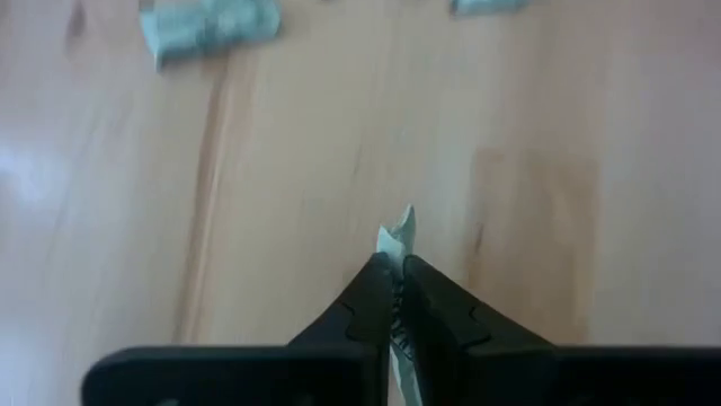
Input: From the camera, how far is the spot at (639, 335) in centimetres? Just the number.
Output: 11.9
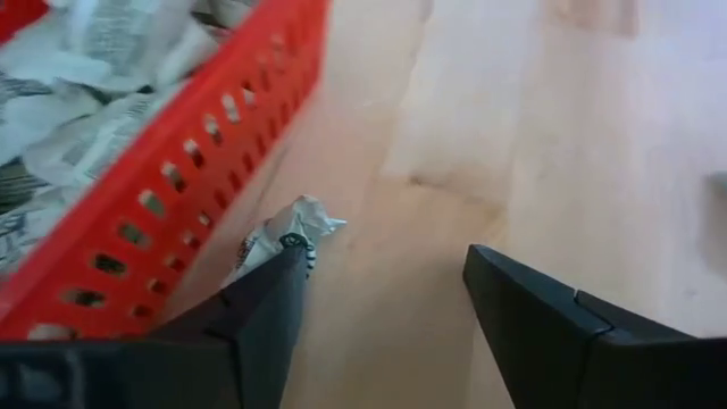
Input: From the camera, how far is the spot at (198, 300) in centimetres? Just the number.
Output: 11.1
